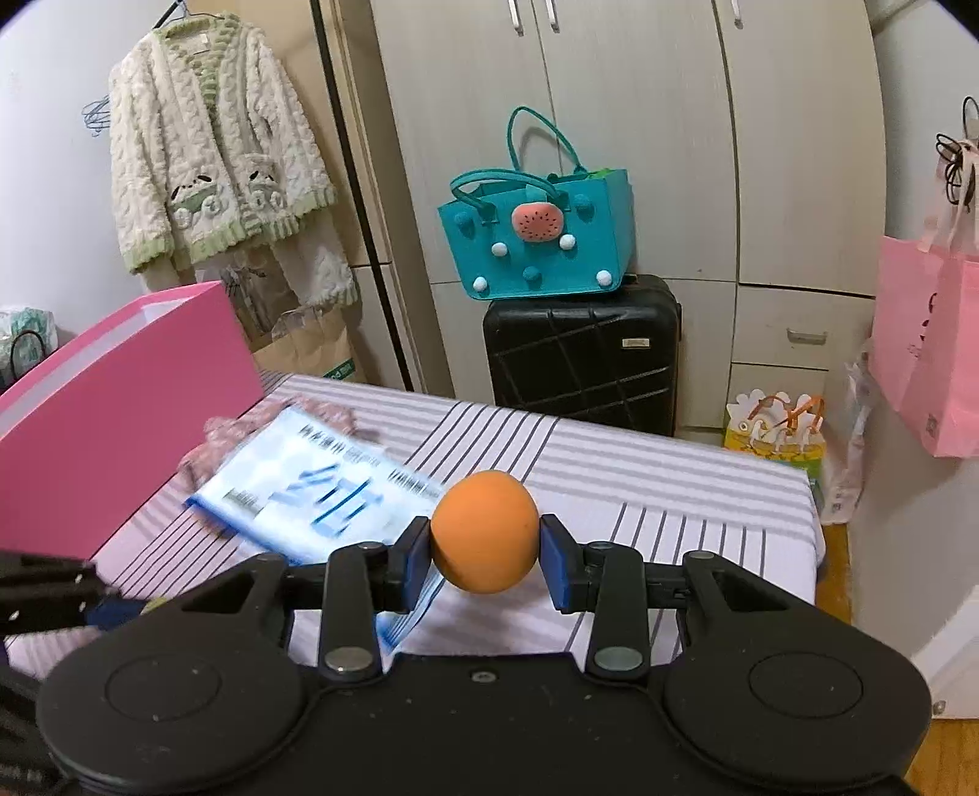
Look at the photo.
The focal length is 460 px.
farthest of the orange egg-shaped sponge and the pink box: The pink box.
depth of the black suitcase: 774 mm.
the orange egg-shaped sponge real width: 33 mm.
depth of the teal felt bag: 692 mm.
